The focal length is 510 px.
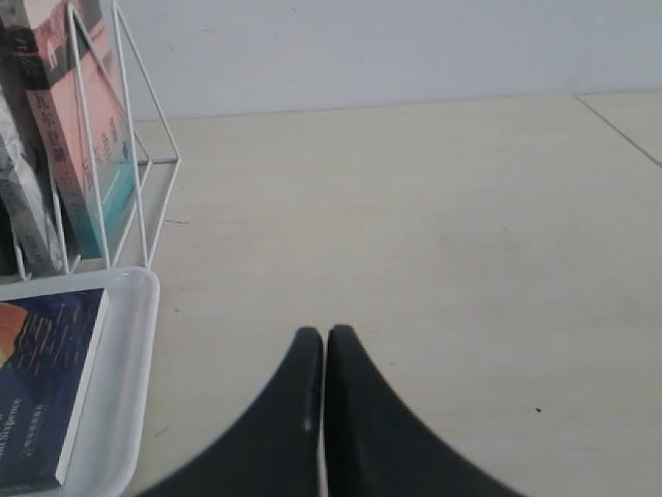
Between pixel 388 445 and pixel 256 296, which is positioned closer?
pixel 388 445

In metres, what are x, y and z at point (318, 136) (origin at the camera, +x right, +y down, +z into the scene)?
(-0.013, -0.108, 0.605)

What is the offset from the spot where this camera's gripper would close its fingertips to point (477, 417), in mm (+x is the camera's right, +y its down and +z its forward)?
(87, 79, 179)

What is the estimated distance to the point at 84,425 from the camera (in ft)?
0.985

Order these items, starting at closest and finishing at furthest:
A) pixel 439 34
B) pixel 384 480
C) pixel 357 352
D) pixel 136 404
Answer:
pixel 384 480 → pixel 357 352 → pixel 136 404 → pixel 439 34

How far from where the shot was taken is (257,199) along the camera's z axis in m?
0.497

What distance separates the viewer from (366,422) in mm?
78

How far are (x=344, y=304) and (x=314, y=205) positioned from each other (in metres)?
0.136

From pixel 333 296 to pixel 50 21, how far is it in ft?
0.901

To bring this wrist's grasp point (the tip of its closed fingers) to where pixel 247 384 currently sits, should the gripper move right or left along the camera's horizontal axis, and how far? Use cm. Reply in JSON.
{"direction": "left", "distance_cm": 5.1}

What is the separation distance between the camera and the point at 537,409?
0.303 metres

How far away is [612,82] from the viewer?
2.195 ft

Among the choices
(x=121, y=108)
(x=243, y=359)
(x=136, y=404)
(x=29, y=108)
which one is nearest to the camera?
(x=136, y=404)

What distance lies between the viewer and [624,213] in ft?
1.490

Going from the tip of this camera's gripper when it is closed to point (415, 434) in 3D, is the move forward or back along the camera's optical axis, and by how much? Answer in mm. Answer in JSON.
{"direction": "back", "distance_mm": 45}

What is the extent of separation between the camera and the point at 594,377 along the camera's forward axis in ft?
1.045

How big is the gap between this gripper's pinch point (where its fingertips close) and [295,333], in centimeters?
24.0

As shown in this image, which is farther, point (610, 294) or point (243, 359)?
point (610, 294)

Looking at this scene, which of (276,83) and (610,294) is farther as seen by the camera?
(276,83)

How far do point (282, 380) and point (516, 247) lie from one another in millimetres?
370

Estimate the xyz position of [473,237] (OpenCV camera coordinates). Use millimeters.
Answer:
(123, 9, 436)

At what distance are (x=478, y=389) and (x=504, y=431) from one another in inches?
1.14

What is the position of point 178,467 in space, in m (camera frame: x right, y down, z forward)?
(-0.082, 0.131, 0.281)

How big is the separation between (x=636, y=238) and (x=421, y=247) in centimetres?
17.7

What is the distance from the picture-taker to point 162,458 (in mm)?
286

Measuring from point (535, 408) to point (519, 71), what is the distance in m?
0.479

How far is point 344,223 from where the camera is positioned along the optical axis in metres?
0.460
